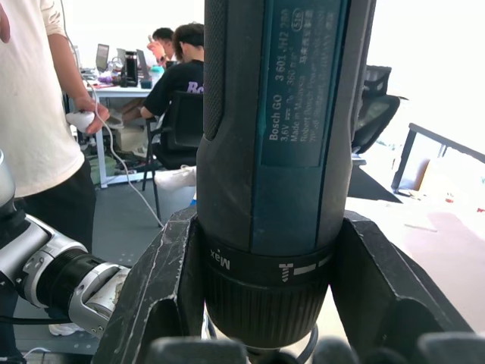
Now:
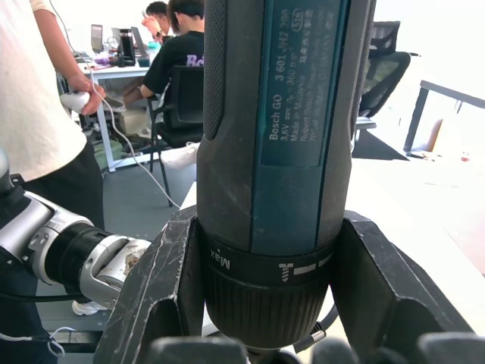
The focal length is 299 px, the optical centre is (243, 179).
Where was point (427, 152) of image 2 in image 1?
[413, 191]
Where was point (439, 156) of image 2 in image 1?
[425, 196]
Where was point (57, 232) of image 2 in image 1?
[53, 257]
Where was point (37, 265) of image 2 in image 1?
[29, 288]
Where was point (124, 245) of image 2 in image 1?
[115, 273]
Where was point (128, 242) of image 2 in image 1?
[119, 270]
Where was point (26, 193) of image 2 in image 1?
[26, 217]
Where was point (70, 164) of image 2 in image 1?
[66, 182]
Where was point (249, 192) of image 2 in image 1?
moved
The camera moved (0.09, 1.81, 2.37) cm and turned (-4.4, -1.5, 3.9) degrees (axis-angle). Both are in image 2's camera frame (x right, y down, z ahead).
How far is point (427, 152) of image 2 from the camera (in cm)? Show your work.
Match in image 1: (413, 191)
Lens distortion: small
Corrected for the turn = (413, 191) rotated by (4.4, 1.5, -3.9) degrees = (423, 156)
Shift in x = 423 - 427 = -4 px, too small to triangulate
Depth: about 140.0 cm
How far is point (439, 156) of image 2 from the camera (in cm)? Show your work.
Match in image 1: (425, 196)
Lens distortion: small
Corrected for the turn = (425, 196) rotated by (4.4, 1.5, -3.9) degrees = (436, 160)
Shift in y = 160 - 156 = 4 px, too small to triangulate
Depth: about 137.1 cm
